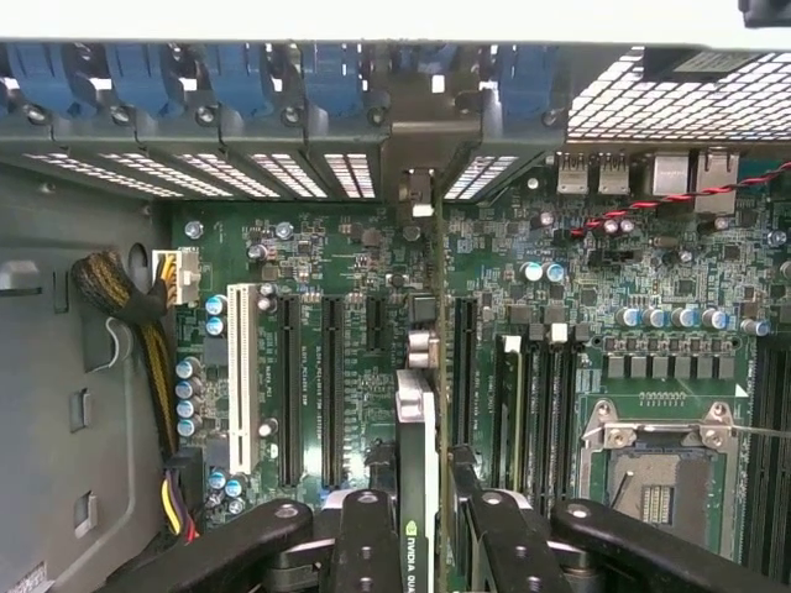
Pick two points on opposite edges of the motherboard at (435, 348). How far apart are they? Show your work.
Physical size ~ 27.7 cm
Edge pixels: (177, 333), (756, 368)
Apparent size = sqrt((756 - 177)**2 + (368 - 333)**2) = 580 px
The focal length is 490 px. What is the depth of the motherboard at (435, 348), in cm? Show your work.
Distance = focal length * physical size / apparent size = 490 * 27.7 / 580 = 23.4 cm
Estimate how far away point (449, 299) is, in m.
0.227
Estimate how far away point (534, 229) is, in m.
0.225
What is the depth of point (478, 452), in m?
0.233
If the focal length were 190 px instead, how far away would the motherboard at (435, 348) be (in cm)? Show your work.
Distance = focal length * physical size / apparent size = 190 * 27.7 / 580 = 9.1 cm
